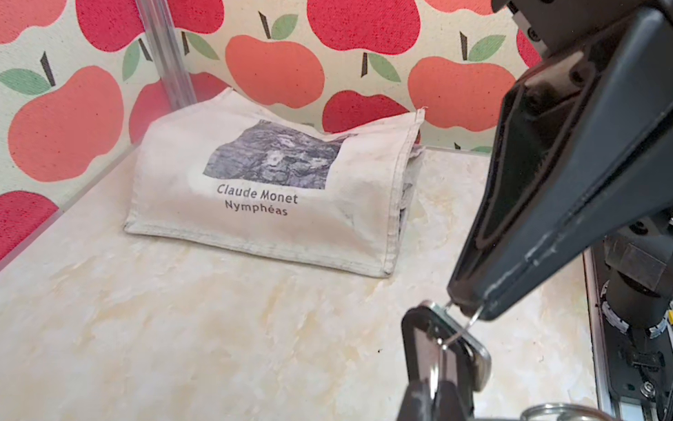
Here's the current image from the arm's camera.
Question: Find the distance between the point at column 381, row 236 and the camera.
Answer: 58.8 centimeters.

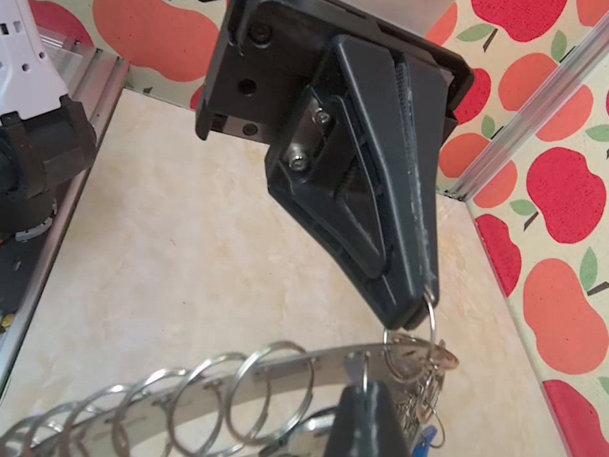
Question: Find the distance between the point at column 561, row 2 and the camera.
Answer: 64.6 centimeters.

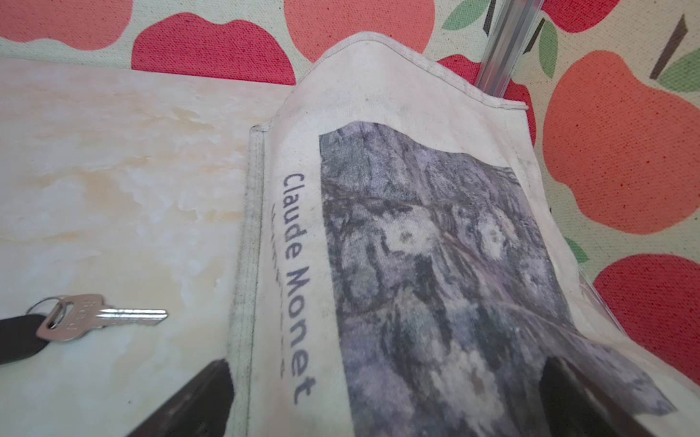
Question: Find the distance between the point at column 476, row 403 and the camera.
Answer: 10.1 centimeters.

